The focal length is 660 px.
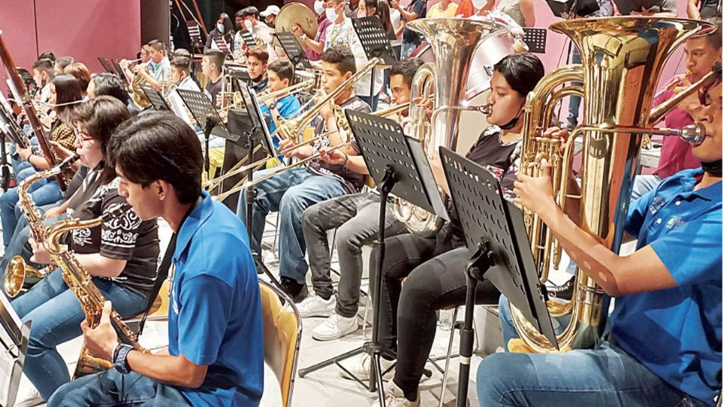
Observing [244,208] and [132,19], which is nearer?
[244,208]

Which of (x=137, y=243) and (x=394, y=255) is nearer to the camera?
(x=137, y=243)

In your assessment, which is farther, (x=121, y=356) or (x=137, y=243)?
(x=137, y=243)

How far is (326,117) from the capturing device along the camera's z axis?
12.9ft

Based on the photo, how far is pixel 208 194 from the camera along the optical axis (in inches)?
70.1

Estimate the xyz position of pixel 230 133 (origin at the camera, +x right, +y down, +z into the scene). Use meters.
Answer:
(-0.86, -0.46, 4.31)

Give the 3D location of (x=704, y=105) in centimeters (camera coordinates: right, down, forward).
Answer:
(85, -24, 163)

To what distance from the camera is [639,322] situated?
1708 mm

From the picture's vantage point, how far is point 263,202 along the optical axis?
4.18m

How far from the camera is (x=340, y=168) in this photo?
157 inches

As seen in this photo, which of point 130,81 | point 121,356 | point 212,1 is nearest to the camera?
point 121,356

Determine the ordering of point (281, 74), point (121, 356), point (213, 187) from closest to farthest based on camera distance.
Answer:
point (121, 356)
point (213, 187)
point (281, 74)

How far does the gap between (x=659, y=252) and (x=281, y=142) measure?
2560 millimetres

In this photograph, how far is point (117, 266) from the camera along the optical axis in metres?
2.34

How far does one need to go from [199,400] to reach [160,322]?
2.97 feet

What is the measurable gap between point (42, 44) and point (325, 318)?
9324 mm

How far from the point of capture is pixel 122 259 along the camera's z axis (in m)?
2.34

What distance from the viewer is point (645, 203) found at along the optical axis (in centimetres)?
189

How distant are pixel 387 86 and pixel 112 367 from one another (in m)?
4.43

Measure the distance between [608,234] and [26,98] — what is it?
141 inches

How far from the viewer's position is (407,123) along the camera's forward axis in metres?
3.04

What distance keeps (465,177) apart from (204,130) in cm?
300

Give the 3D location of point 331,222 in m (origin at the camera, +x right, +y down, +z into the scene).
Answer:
(-0.16, 0.10, 3.58)
